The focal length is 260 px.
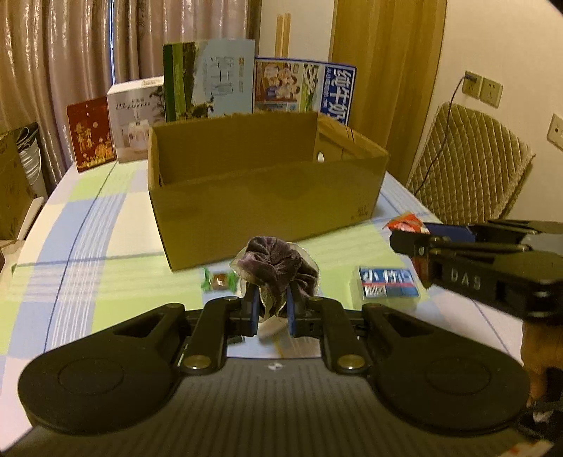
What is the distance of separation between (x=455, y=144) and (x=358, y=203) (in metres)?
0.667

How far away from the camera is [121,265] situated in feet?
1.071

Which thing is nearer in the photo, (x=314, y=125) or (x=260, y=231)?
(x=260, y=231)

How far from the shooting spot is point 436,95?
0.821 meters

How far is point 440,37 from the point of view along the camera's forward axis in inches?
26.61

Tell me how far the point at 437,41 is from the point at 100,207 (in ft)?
3.972

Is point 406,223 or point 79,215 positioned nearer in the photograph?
point 406,223

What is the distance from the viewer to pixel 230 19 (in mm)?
1115

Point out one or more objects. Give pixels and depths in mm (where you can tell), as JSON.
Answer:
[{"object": "open cardboard box", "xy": [267, 207], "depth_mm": 325}, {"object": "red packet", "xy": [405, 222], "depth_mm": 201}, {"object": "quilted chair", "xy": [472, 165], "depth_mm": 694}, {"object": "blue-labelled clear box", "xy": [389, 283]}, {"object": "dark purple velvet scrunchie", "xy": [278, 267], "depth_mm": 148}, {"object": "green-wrapped candy", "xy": [218, 280], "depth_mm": 314}]

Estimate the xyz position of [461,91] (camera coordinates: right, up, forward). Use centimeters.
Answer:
(69.8, 49.5, 70.4)

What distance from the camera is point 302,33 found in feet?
2.523

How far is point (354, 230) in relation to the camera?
0.425 metres

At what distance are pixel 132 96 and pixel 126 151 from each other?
0.136 metres

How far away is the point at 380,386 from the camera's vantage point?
4.8 cm

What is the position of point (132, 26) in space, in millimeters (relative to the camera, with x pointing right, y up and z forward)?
(-742, 1031, 925)

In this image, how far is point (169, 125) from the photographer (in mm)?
402

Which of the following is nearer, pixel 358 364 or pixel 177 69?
pixel 358 364

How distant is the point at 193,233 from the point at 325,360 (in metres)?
0.265
